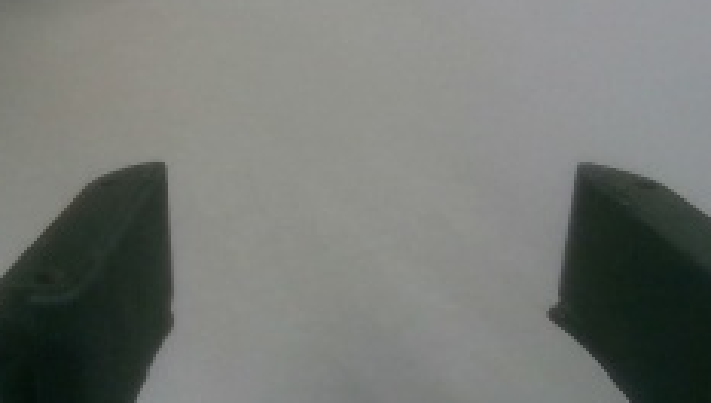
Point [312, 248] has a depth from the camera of 18.9 cm.
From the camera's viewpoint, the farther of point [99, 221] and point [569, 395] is point [569, 395].
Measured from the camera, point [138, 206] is 8.2 cm away.
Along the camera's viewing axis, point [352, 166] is 20.5 cm out.
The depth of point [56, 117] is 21.7 cm.
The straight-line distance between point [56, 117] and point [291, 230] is 9.4 cm.
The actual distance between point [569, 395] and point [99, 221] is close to 12.8 cm.
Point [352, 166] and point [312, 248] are 3.1 cm apart.
